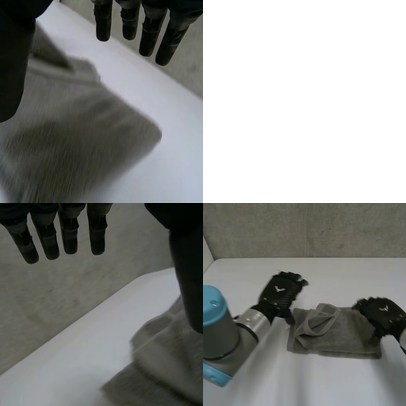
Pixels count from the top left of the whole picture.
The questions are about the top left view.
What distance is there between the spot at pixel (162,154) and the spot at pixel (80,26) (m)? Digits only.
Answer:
0.616
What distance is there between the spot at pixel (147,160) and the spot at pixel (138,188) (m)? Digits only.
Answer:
0.066
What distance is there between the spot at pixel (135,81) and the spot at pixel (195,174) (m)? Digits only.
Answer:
0.294
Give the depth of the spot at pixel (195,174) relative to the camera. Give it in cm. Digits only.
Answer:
35.8
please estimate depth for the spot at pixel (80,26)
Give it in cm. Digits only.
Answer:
72.5
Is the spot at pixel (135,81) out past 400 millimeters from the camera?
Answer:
Yep
